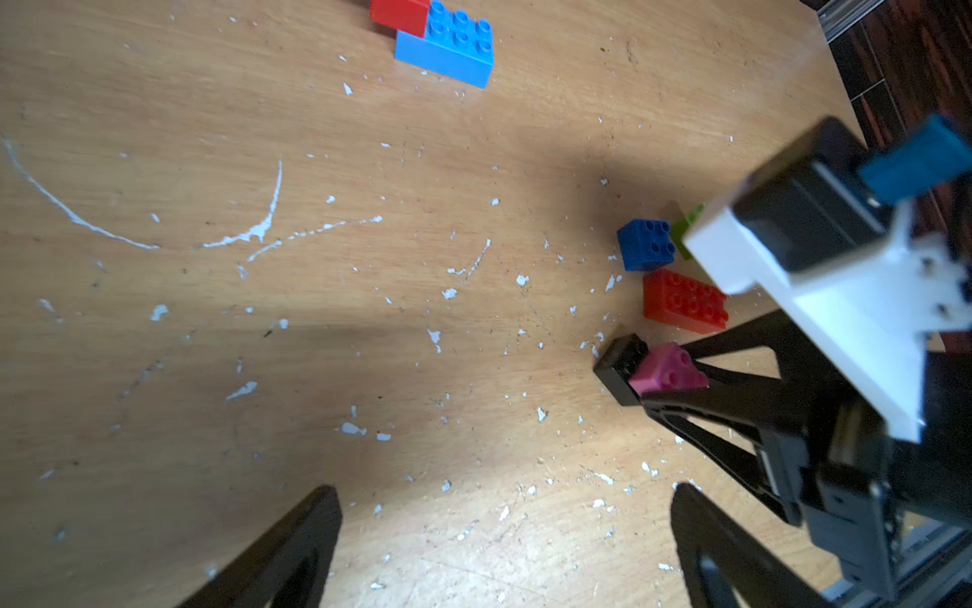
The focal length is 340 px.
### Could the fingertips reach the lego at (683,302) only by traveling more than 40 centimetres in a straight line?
No

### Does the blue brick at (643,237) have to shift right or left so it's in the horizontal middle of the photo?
Left

